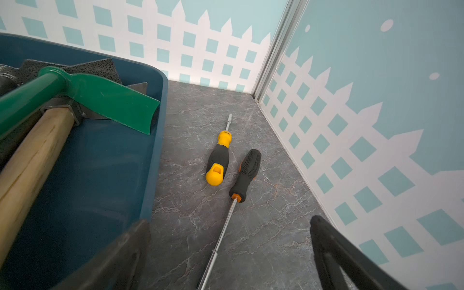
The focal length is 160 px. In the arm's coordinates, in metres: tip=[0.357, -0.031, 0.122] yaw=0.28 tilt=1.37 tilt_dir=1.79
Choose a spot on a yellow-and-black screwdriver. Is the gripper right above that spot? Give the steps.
Yellow-and-black screwdriver: pixel (218, 160)
Spot straight below the gripper: (197, 285)
Gap right in the image ~ 0.004 m
Gap up in the image ~ 0.130 m
Image right, in the arm's axes = (cos(yaw), sin(yaw)) = (cos(0.28), sin(0.28)) = (0.961, 0.276)
Image up, in the arm's axes = (-sin(yaw), cos(yaw)) = (-0.276, 0.961)
Move = gap right * image right + gap up * image up = 0.004 * (0.961, 0.276) + 0.130 * (-0.276, 0.961) = (-0.032, 0.126) m
New position = tip + move = (0.357, -0.031) + (-0.032, 0.126) = (0.325, 0.095) m
Length of the move = sqrt((-0.032)**2 + 0.126**2) = 0.130 m
Lined up (within 0.02 m)? 0.130 >= 0.02, so no
